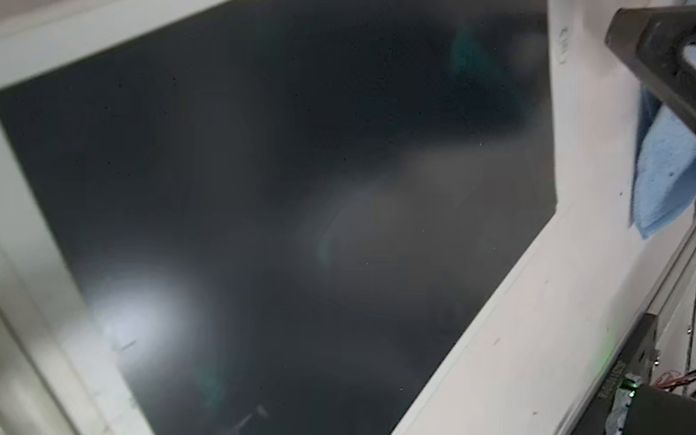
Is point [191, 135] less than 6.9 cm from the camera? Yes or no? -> No.
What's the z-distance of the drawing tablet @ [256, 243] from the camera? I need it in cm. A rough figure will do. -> 14
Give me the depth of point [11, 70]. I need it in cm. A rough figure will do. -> 10
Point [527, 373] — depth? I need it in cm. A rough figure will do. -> 30
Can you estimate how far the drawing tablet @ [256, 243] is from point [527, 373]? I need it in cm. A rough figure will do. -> 21
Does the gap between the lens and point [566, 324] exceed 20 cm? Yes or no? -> Yes.
